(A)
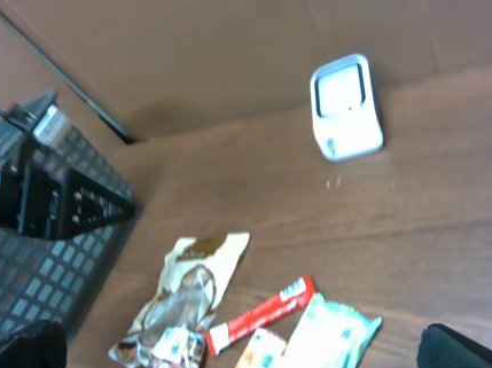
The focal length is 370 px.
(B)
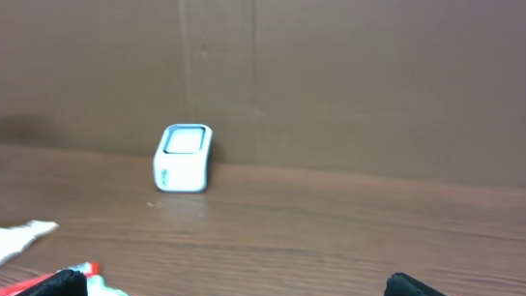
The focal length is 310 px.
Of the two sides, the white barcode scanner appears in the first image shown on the right.
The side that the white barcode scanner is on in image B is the left.
